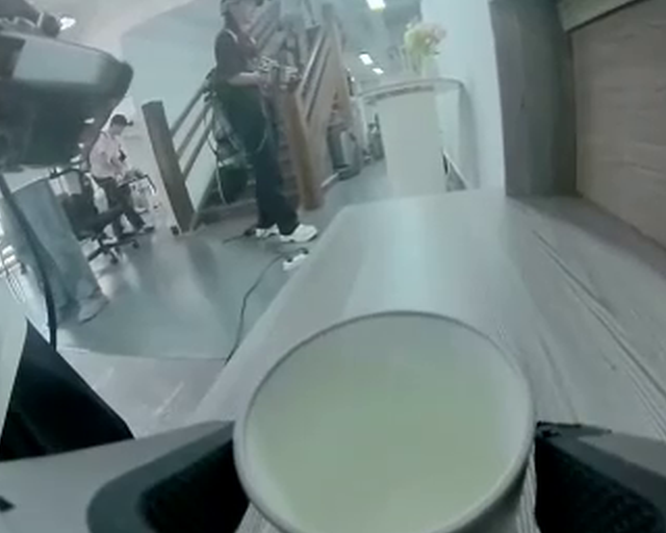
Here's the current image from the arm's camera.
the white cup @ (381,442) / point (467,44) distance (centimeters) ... 163.6
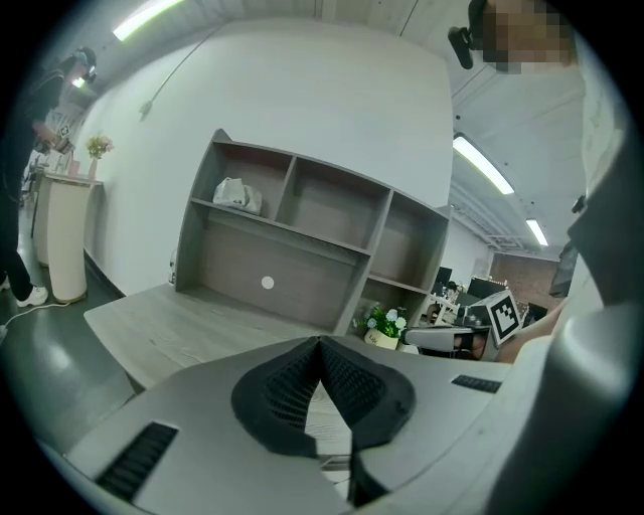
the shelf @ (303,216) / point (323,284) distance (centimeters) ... 26.9
